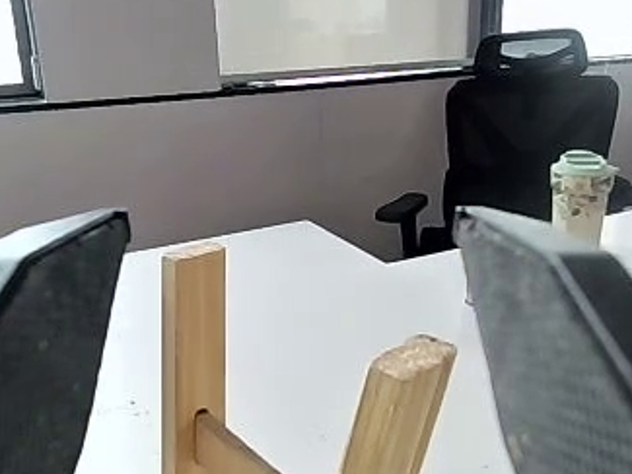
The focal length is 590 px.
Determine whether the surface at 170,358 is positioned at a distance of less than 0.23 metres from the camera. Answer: No
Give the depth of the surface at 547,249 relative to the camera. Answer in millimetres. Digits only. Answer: 78
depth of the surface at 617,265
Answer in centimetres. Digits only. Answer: 7.5
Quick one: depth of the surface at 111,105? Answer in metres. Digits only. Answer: 1.502
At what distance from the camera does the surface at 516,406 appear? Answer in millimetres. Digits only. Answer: 84
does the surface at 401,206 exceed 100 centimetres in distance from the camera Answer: Yes
